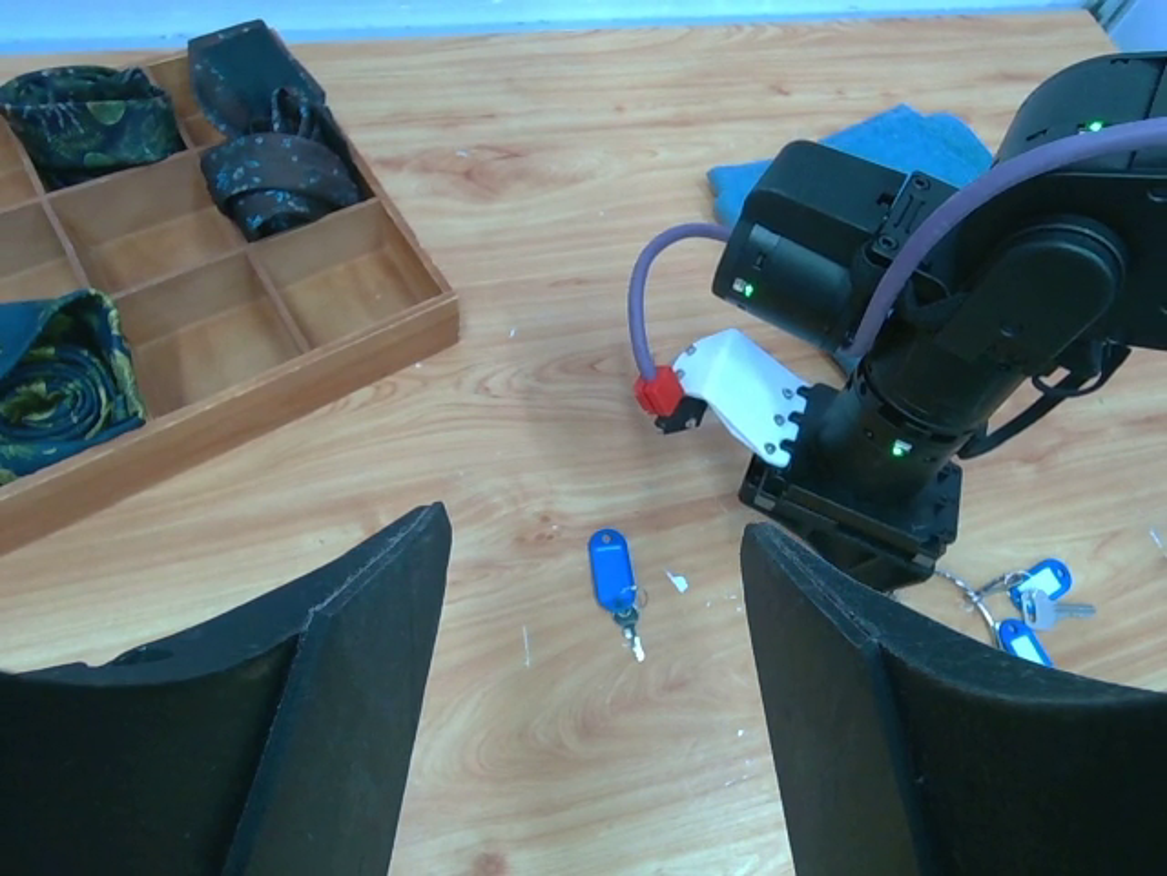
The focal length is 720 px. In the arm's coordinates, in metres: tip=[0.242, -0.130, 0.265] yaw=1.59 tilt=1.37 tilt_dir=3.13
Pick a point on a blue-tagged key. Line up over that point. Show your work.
Blue-tagged key: at (1014, 637)
Spot straight below the gripper: (525, 709)
Gap right in the picture ~ 0.288 m
Gap up in the picture ~ 0.051 m
Picture right, in the arm's axes = (cos(yaw), sin(yaw)) = (cos(1.59), sin(1.59)) = (-0.019, 1.000)
Picture up, in the arm's axes = (-sin(yaw), cos(yaw)) = (-1.000, -0.019)
Move = gap right * picture right + gap up * picture up = 0.288 * (-0.019, 1.000) + 0.051 * (-1.000, -0.019) = (-0.056, 0.287) m
Target = tip + move = (0.242, -0.130) + (-0.056, 0.287) = (0.186, 0.157) m
Length of the move = sqrt((-0.056)**2 + 0.287**2) = 0.292 m
Lined up already (within 0.02 m)? 0.292 >= 0.02, so no
